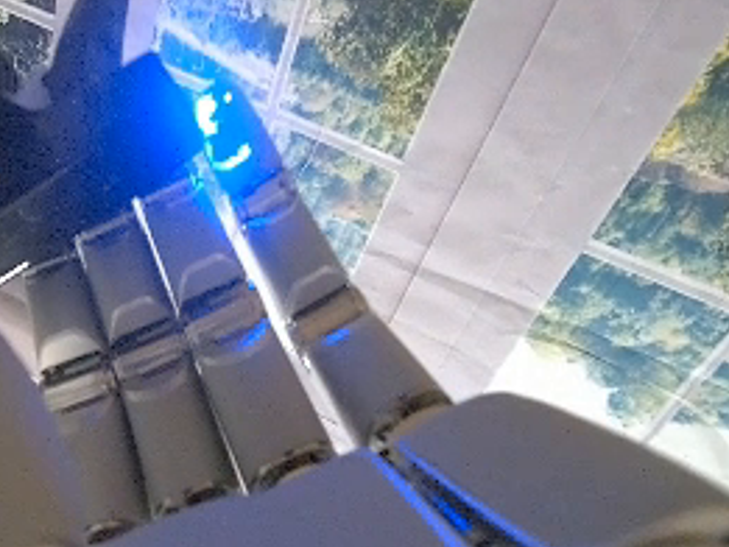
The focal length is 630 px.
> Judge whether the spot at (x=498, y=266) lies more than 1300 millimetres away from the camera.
No.
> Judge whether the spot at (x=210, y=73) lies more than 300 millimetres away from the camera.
Yes.
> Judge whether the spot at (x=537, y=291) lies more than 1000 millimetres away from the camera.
No.
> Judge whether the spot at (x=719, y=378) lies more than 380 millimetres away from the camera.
Yes.
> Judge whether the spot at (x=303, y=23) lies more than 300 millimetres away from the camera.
Yes.
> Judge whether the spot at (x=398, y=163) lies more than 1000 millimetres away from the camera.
No.
